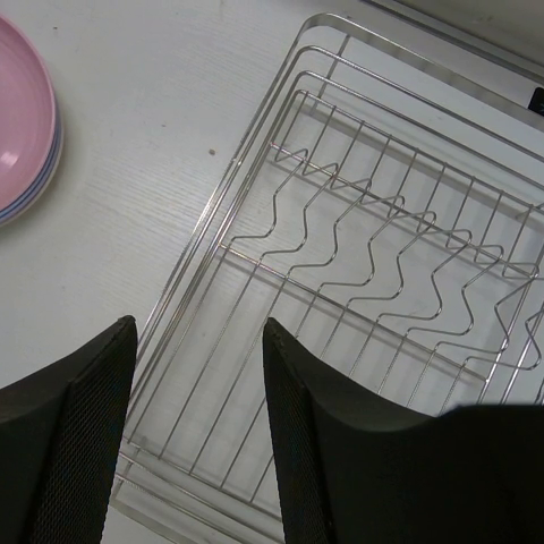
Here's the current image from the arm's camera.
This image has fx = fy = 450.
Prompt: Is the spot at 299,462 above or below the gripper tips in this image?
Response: below

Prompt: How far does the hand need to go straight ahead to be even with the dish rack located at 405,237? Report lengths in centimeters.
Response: approximately 22.4 cm

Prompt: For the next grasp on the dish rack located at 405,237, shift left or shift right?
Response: right

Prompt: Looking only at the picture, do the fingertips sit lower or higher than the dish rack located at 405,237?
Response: lower

